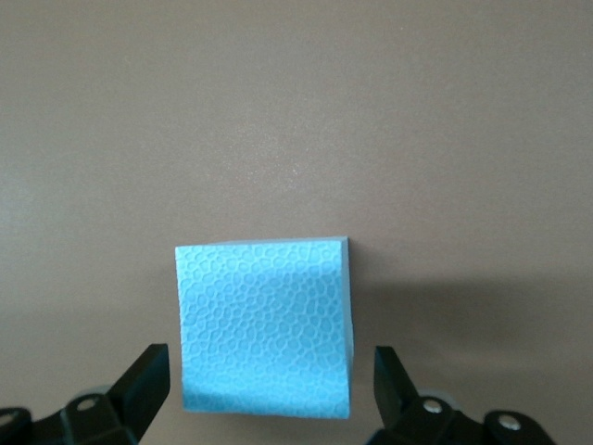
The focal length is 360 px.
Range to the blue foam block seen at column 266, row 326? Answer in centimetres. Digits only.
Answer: 12.3
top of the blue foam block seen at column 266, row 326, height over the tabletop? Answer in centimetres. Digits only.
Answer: 6.2
